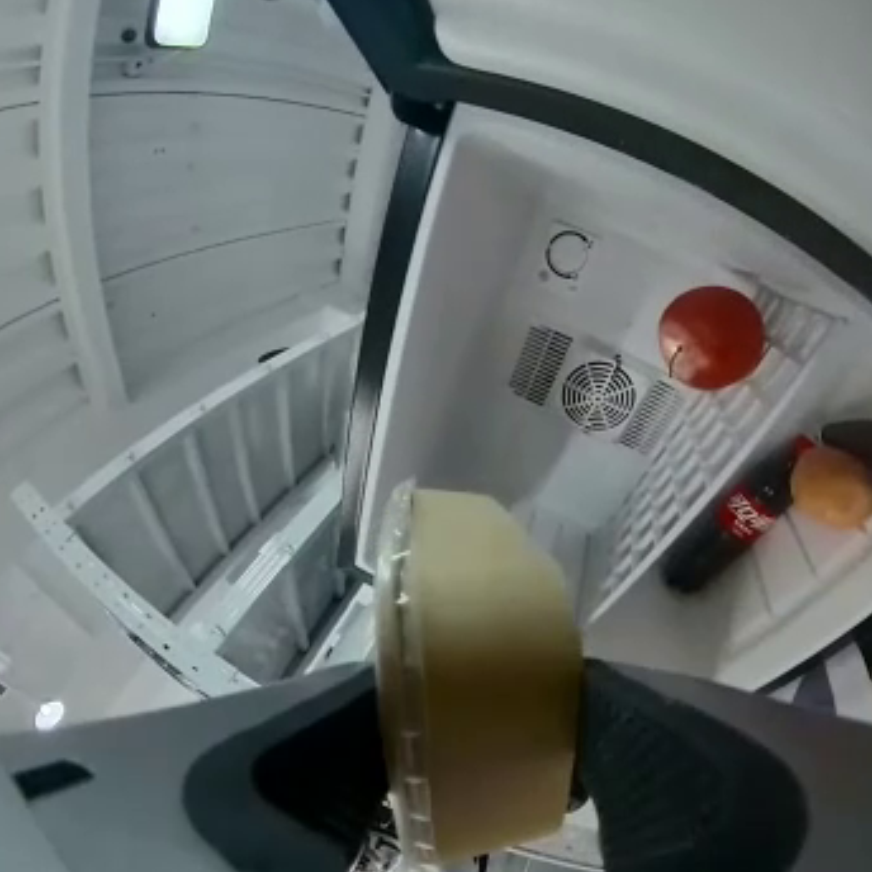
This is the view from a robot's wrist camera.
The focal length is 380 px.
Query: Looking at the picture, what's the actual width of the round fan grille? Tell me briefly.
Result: Something like 7.8 centimetres.
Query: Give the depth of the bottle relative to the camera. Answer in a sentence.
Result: The bottle sits about 36.3 centimetres away.
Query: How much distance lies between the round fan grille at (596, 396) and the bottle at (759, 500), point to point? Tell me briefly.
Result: Roughly 21.1 centimetres in a straight line.
